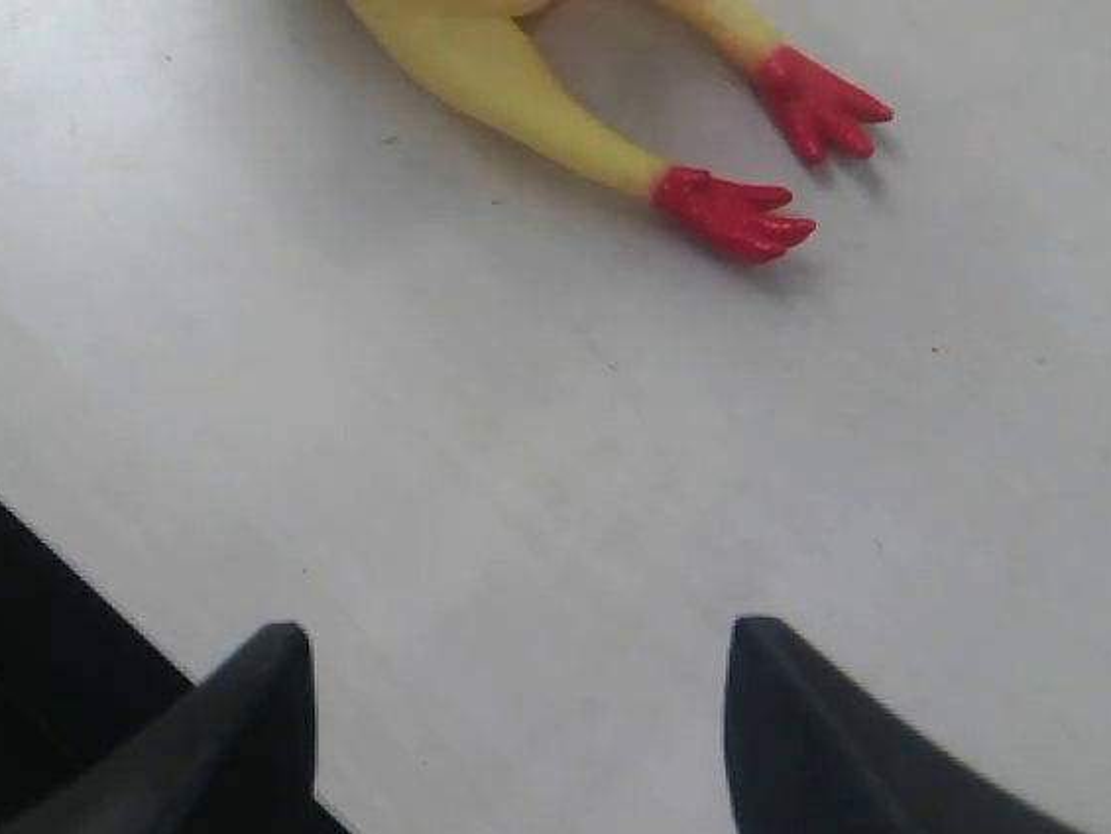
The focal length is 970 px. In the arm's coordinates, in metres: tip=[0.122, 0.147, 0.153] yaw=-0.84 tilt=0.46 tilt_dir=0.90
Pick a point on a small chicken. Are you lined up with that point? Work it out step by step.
Small chicken: pixel (468, 50)
Going straight down, the gripper lands at: (552, 595)
Gap right in the image ≈ -0.026 m
Gap up in the image ≈ 0.161 m
Image right, in the arm's axes = (cos(yaw), sin(yaw)) = (cos(-0.84), sin(-0.84)) = (0.667, -0.745)
Image up, in the arm's axes = (-sin(yaw), cos(yaw)) = (0.745, 0.667)
Move = gap right × image right + gap up × image up = -0.026 × (0.667, -0.745) + 0.161 × (0.745, 0.667) = (0.103, 0.127) m
Goal = tip + move = (0.122, 0.147) + (0.103, 0.127) = (0.225, 0.274) m
Distance to move = √(0.103² + 0.127²) = 0.164 m
Lined up (within 0.02 m)? 0.164 ≥ 0.02, so no
